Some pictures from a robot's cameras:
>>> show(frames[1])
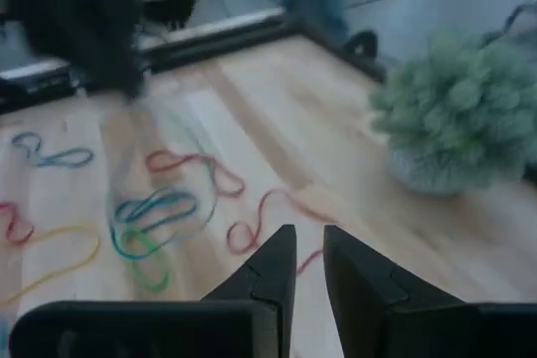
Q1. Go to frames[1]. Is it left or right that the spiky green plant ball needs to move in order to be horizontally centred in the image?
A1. left

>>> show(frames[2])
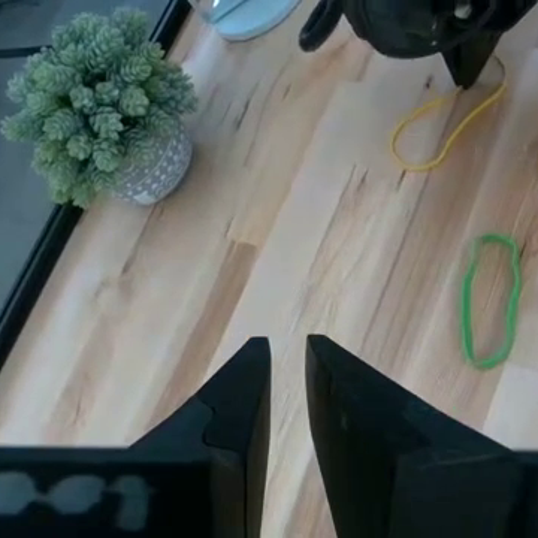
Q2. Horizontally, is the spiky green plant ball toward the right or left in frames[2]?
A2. left

